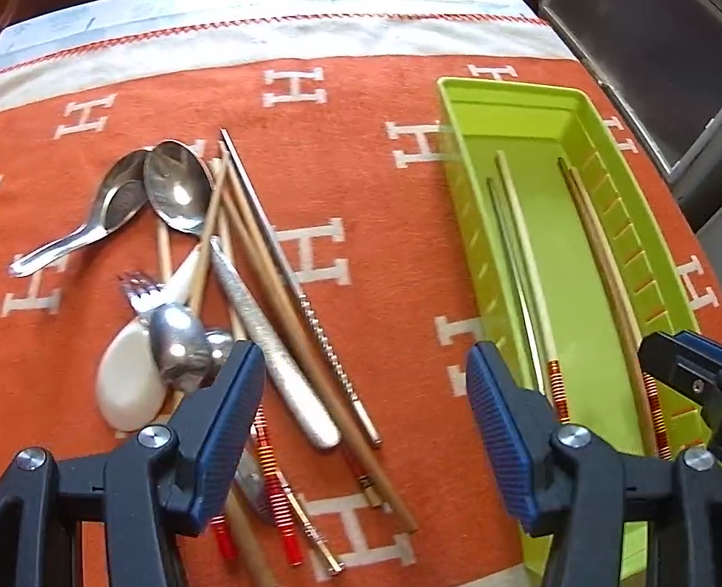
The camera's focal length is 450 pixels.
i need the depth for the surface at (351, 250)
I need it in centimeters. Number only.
25.4

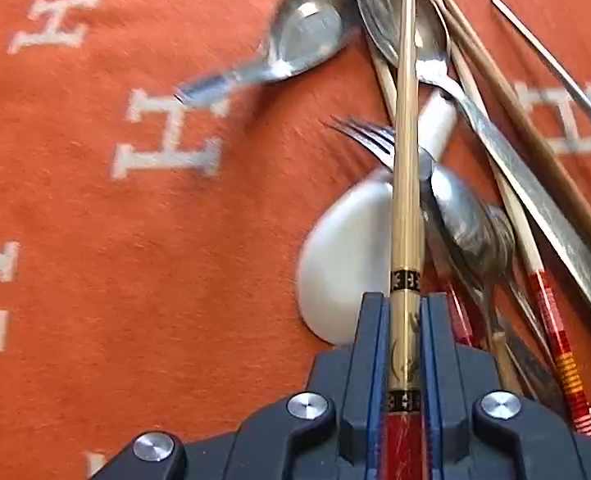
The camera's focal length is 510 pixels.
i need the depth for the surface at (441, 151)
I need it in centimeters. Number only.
18.7

